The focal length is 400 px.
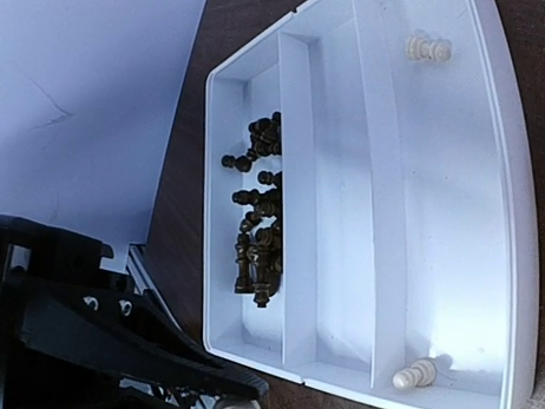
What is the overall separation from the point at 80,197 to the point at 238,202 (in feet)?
1.261

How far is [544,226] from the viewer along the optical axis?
0.561 feet

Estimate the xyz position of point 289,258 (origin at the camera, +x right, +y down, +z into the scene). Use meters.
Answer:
(0.012, 0.039, 0.286)

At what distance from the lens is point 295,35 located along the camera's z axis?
1.018ft

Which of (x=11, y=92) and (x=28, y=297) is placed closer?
(x=28, y=297)

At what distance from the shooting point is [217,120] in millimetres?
378

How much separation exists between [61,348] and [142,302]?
46mm

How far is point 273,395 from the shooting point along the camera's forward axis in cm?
32.9

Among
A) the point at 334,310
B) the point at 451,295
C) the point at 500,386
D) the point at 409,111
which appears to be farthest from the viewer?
the point at 334,310

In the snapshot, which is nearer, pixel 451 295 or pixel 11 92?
pixel 451 295

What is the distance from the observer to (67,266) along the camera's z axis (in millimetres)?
142

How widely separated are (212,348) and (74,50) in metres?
0.443

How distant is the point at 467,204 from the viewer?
20.5cm

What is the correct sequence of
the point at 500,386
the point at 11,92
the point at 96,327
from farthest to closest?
the point at 11,92, the point at 500,386, the point at 96,327

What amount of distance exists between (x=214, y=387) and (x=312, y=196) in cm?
21.1

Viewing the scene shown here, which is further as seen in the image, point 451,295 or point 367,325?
point 367,325

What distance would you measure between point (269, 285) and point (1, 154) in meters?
0.462

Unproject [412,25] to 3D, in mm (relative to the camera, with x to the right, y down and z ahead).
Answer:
(95, -120, 240)

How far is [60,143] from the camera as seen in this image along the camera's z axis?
537 millimetres

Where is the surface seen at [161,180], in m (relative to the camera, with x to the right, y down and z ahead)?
(-0.164, -0.035, 0.575)

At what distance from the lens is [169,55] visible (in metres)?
0.557

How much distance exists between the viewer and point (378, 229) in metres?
0.223

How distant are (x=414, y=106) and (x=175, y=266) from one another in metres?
0.379
